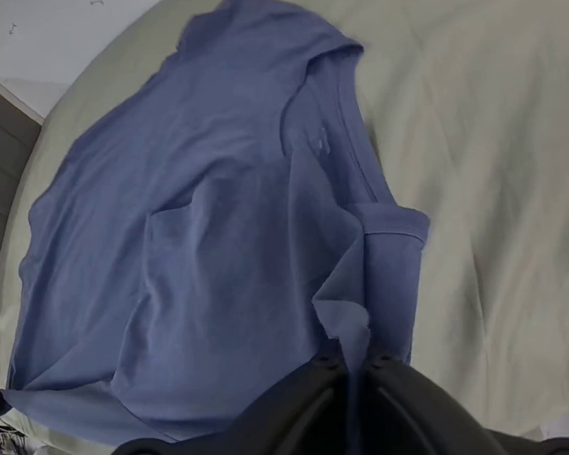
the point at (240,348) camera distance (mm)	179
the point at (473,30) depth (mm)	189
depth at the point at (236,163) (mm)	236
